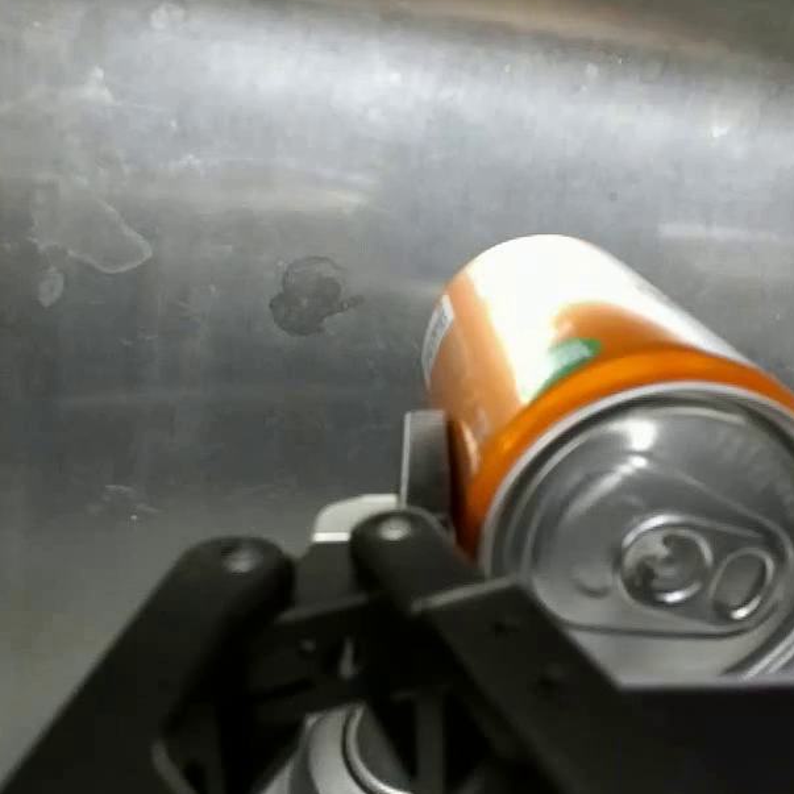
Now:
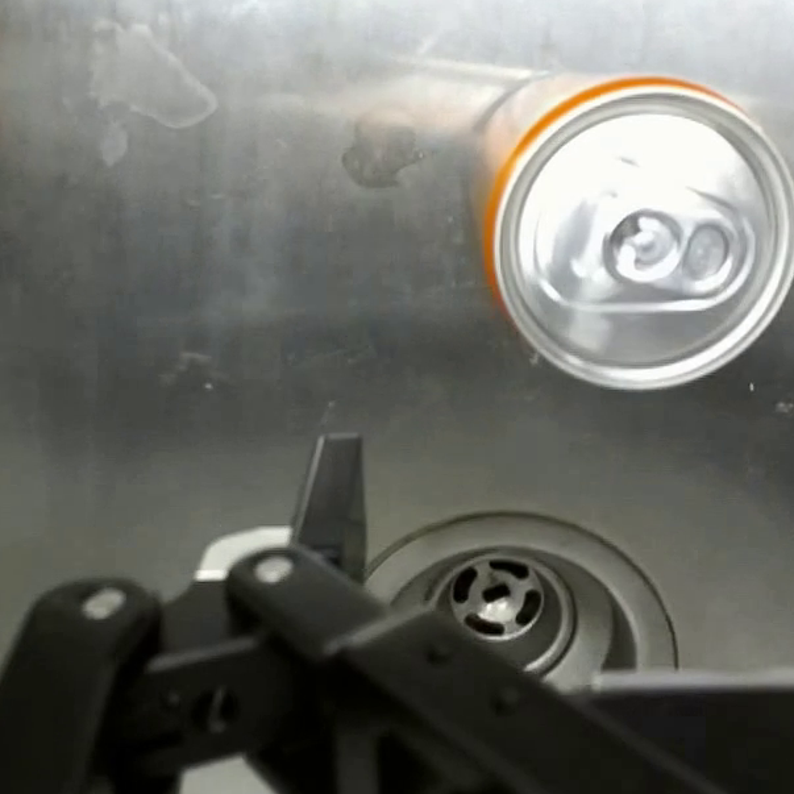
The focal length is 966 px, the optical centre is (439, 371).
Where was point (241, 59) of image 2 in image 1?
[176, 212]
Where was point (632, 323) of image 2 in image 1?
moved
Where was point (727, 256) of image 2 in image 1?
moved
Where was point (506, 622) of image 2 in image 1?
hidden
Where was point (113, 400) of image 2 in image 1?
[40, 527]
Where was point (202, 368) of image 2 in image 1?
[127, 500]
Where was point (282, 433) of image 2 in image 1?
hidden
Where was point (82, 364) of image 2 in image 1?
[10, 491]
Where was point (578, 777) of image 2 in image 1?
on the gripper
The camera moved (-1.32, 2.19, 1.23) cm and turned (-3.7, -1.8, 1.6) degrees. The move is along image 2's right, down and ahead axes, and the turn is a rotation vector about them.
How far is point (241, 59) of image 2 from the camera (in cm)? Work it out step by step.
Match in image 1: (176, 212)
Lens distortion: small
With the camera's turn undone = (176, 212) rotated by (3.7, 1.8, -1.6) degrees = (200, 156)
Disparity in y = 156 − 59 = 97 px
Pixels from centre = 156 − 371 = -215 px
Depth = (focal length × move down − pixels from centre × move ahead) / disparity = (966 × 2.19 − (-215) × 1.23) / 97 = (2115.54 − (-264.45)) / 97 = 2379.99 / 97 = 24.5 cm
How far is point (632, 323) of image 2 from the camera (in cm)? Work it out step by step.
Match in image 1: it moved, so can't triangulate
Depth ≈ 17.0 cm
